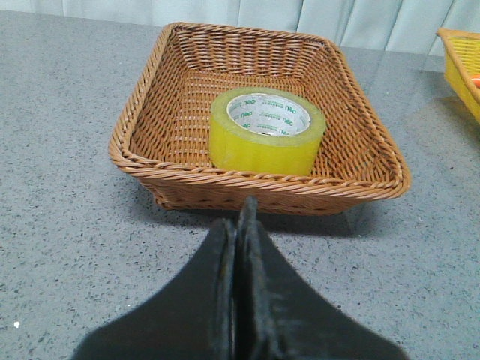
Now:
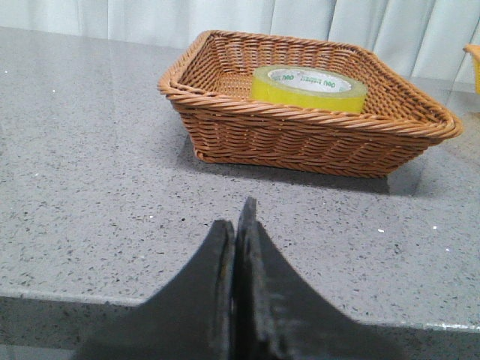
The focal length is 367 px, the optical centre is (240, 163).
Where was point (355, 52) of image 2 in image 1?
[324, 46]
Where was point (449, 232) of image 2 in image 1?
[390, 283]
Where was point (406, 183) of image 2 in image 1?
[359, 218]
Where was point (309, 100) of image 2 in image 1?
[265, 149]
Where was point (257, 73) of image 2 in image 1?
[215, 108]
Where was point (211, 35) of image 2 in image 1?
[173, 30]
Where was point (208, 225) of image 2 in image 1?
hidden
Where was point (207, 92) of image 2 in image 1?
[158, 163]
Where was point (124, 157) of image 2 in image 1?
[81, 210]
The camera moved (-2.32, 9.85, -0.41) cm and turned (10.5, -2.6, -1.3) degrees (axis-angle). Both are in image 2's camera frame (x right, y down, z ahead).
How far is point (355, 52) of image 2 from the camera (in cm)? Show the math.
In image 1: (324, 46)
Lens distortion: small
With the camera's turn undone = (324, 46) rotated by (-10.5, 2.6, 1.3) degrees = (340, 118)
Parallax in y = 118 - 52 = 66 px
Pixels from centre = 118 - 163 = -45 px
Depth = (focal length · move down - pixels from centre · move ahead) / parallax = (367 · 9.85 - (-45) · (-0.41)) / 66 = (3614.95 - 18.45) / 66 = 3596.5 / 66 = 54.5 cm
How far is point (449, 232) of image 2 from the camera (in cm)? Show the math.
In image 1: (390, 283)
Lens distortion: small
With the camera's turn undone = (390, 283) rotated by (-10.5, 2.6, 1.3) degrees = (420, 371)
Parallax in y = 371 - 232 = 139 px
Pixels from centre = 371 - 163 = 208 px
Depth = (focal length · move down - pixels from centre · move ahead) / parallax = (367 · 9.85 - 208 · (-0.41)) / 139 = (3614.95 - (-85.28)) / 139 = 3700.23 / 139 = 26.6 cm
